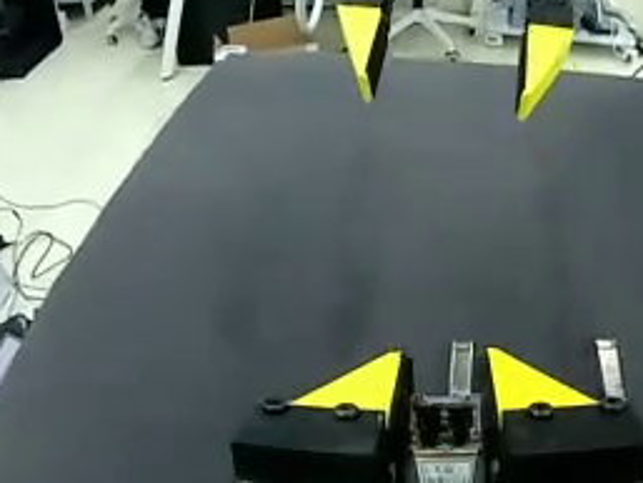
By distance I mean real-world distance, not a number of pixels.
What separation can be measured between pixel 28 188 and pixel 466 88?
6.181ft

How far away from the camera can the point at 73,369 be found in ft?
1.270

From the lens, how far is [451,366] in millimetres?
349

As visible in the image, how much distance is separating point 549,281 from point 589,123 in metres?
0.242

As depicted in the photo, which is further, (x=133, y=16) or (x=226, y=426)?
(x=133, y=16)

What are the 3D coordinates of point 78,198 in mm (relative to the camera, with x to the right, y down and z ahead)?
(-906, -122, 1808)

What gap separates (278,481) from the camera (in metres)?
0.079

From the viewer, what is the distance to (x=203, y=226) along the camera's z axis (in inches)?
19.11

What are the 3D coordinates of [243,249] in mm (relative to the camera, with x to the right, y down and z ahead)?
(-68, 7, 459)

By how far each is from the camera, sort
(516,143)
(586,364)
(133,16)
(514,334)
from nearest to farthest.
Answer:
(586,364), (514,334), (516,143), (133,16)

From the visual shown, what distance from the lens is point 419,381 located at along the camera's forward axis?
347 millimetres

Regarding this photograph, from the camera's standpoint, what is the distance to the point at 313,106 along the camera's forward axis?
0.605m

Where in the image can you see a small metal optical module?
(446,444)

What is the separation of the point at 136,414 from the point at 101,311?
10.9cm

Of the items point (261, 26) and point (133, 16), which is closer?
point (261, 26)

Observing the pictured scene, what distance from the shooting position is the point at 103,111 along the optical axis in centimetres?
224.0

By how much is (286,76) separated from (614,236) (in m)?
0.452

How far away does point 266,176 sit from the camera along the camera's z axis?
1.719 ft
